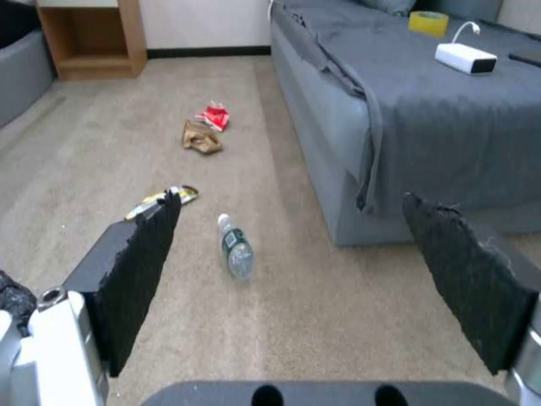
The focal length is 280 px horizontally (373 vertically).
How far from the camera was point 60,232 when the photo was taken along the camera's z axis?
2.420 ft

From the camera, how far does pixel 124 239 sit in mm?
81

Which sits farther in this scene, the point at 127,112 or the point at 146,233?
the point at 127,112

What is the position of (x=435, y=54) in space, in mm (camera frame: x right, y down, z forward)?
(432, -298, 722)

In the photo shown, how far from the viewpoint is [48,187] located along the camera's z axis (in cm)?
86.7

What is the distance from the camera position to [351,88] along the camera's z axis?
553 mm

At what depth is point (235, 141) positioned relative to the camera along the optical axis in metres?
1.096

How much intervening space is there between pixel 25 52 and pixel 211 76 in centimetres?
86.0

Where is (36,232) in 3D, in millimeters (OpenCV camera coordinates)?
(-633, 55, 732)

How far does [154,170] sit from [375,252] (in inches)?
29.00

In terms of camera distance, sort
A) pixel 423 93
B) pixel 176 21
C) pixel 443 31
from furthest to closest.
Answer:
pixel 176 21 → pixel 443 31 → pixel 423 93

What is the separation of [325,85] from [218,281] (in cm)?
42.6

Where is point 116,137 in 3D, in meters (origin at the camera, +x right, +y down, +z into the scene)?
(-0.623, -0.202, 1.090)

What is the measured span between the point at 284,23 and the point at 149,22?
1074 millimetres

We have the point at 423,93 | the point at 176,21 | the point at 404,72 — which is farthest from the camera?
the point at 176,21

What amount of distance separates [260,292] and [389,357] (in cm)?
28.5

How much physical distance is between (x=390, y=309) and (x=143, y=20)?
1.873 meters

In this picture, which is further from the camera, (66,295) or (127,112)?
(127,112)

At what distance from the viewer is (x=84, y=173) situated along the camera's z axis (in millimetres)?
919

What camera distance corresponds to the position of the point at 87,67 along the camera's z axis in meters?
1.506

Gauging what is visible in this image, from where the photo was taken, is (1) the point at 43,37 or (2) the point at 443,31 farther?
(1) the point at 43,37

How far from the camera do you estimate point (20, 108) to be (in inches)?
47.27

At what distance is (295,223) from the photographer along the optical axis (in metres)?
0.790
